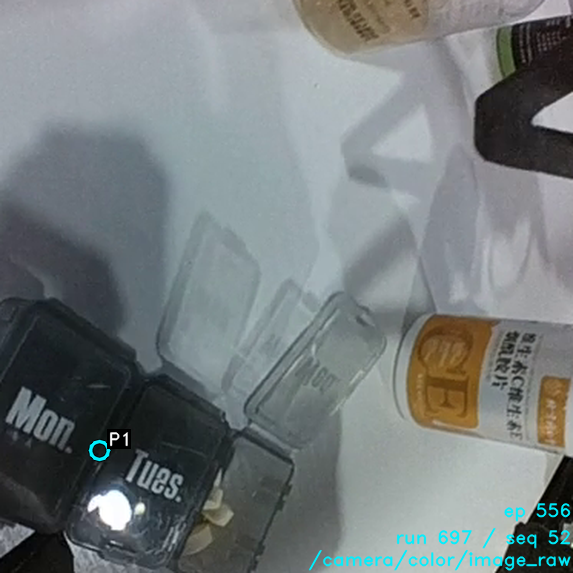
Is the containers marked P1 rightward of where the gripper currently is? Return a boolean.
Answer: False
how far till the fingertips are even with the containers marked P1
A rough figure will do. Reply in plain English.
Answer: Along where the gripper points, the separation between its tips and the containers marked P1 is 9 millimetres.
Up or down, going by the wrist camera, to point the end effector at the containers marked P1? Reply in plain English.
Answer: To point straight at the containers marked P1, the robot's hand shifts in its camera picture up.
